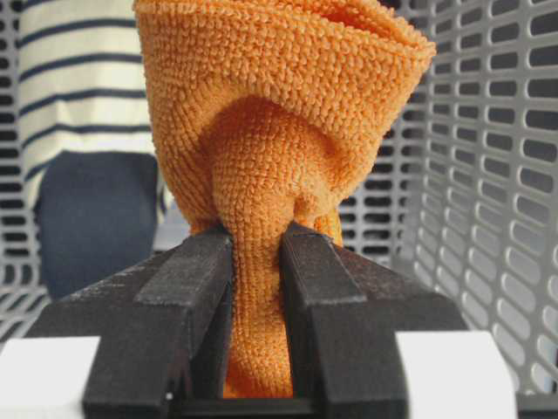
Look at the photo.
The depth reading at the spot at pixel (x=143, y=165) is 349 mm.
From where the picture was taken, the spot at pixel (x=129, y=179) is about 346 mm away.
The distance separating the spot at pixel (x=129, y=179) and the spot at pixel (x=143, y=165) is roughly 12 mm.
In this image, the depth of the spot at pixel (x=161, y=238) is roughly 395 mm.
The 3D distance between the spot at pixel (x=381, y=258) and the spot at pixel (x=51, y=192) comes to 289 mm.
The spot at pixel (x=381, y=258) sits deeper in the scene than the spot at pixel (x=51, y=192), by 155 mm.
